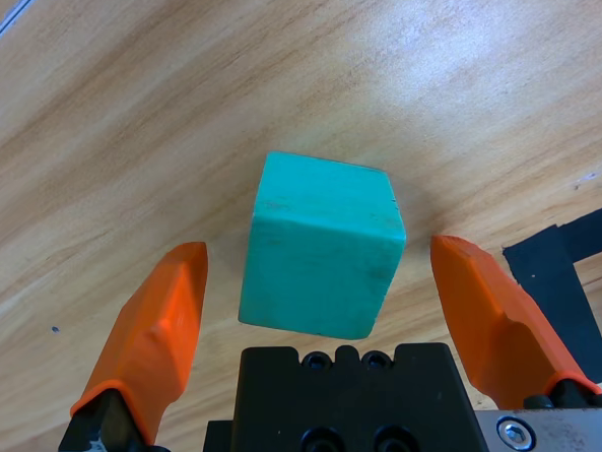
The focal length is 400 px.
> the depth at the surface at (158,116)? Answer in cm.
12.8 centimeters
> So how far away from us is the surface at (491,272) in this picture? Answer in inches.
4.3 inches
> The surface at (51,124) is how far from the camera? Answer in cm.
13.0 centimeters
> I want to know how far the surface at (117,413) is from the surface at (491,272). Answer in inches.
3.8 inches
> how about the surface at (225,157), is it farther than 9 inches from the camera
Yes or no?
no
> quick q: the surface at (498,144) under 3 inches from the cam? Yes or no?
no
